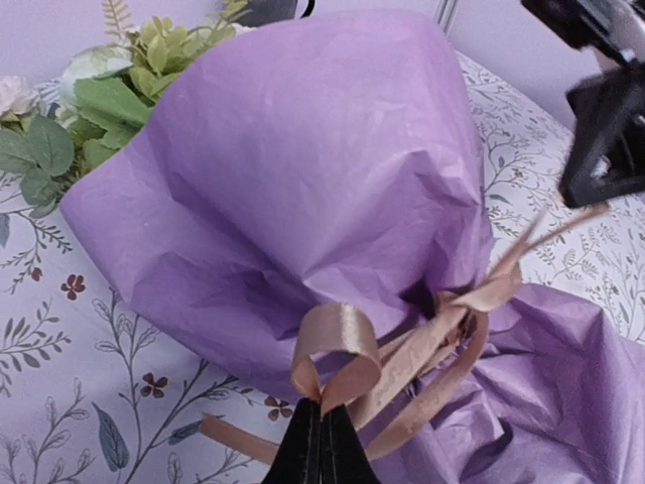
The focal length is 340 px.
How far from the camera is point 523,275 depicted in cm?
23.6

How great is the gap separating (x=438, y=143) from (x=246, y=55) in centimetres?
6.5

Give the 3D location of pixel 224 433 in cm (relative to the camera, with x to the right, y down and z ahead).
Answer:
(-4.4, 9.0, 13.7)

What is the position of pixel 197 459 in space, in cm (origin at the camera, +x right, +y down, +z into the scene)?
(-5.5, 10.0, 12.7)

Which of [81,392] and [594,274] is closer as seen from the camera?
[81,392]

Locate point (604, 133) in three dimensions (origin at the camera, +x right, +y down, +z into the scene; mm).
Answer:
(148, -54, 130)

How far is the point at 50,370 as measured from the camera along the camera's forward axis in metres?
0.132

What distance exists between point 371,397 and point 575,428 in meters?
0.100

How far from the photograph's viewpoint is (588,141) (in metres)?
0.138

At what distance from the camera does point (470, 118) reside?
4.53 inches

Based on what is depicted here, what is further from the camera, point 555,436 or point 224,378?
point 224,378

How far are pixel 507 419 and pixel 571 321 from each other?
0.050 m

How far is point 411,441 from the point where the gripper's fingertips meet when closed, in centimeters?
4.2

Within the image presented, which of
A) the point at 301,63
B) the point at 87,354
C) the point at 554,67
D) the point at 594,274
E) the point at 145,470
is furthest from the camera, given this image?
the point at 554,67

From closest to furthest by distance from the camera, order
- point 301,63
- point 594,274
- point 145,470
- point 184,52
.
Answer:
1. point 301,63
2. point 145,470
3. point 184,52
4. point 594,274

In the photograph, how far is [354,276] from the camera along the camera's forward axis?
0.112 meters

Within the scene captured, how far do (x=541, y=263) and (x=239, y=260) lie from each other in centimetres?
24.7

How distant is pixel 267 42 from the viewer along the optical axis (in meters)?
0.095

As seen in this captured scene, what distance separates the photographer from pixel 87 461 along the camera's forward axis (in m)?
0.111

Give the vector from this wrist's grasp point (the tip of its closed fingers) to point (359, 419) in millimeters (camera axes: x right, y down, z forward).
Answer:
(12, 4, 1)

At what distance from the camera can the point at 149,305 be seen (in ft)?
0.450

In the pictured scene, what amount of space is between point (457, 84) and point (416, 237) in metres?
0.061

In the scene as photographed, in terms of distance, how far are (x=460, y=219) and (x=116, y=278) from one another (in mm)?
147

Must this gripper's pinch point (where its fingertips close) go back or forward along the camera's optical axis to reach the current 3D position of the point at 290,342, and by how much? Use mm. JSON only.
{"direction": "forward", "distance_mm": 30}

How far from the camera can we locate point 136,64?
167 millimetres

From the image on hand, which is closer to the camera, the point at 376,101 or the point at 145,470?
the point at 376,101

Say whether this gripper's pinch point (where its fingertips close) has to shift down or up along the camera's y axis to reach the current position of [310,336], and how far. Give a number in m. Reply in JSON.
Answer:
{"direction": "up", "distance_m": 0.026}
